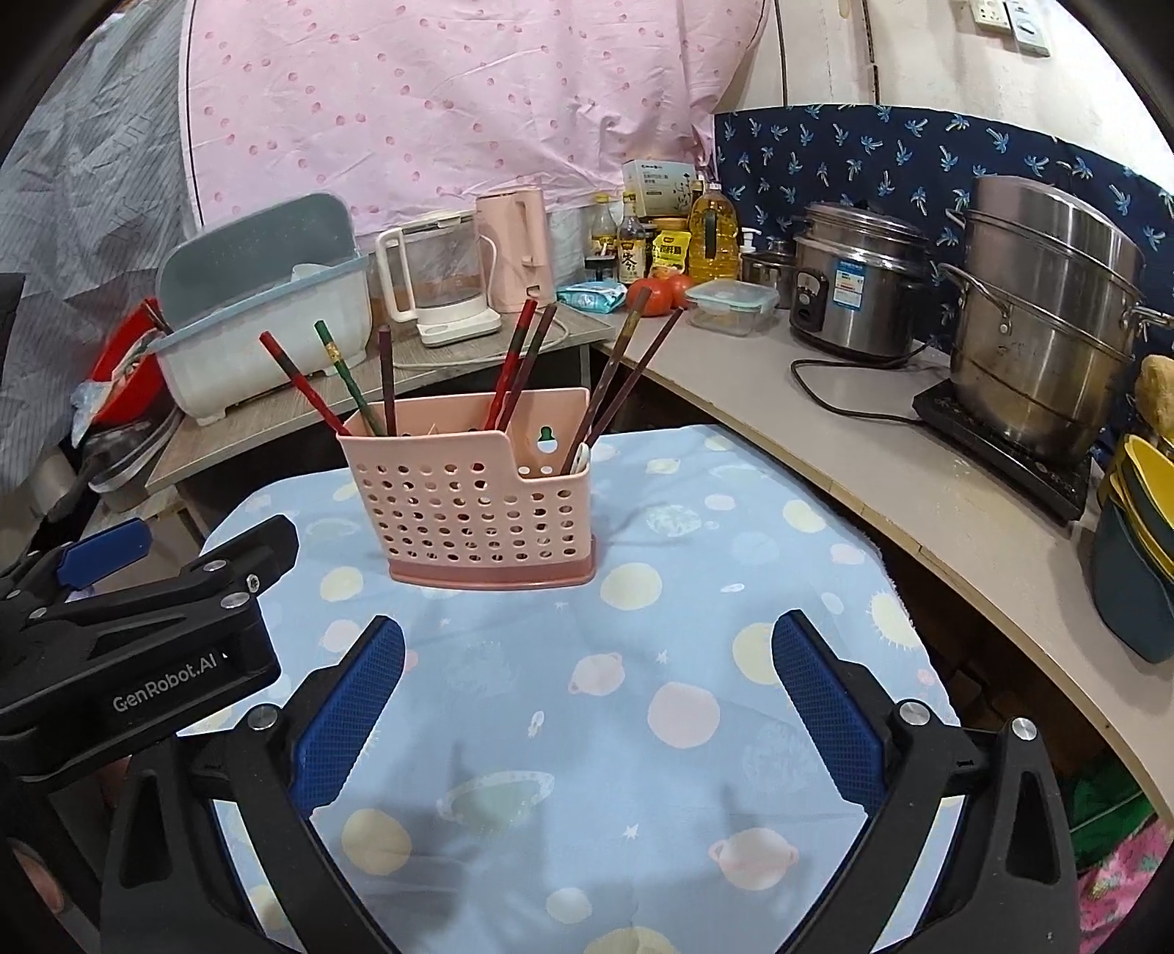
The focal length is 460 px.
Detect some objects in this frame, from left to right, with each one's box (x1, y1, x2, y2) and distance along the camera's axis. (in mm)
1. white plastic storage box: [150, 194, 372, 425]; 667 mm
2. pink plastic basket: [338, 389, 595, 589]; 323 mm
3. white glass blender: [375, 211, 502, 347]; 696 mm
4. pink electric kettle: [474, 186, 555, 313]; 721 mm
5. chopstick: [481, 299, 537, 431]; 321 mm
6. red tomato: [626, 278, 673, 317]; 835 mm
7. clear plastic container: [685, 279, 779, 337]; 716 mm
8. cooking oil bottle: [688, 183, 740, 284]; 840 mm
9. silver rice cooker: [790, 203, 930, 363]; 578 mm

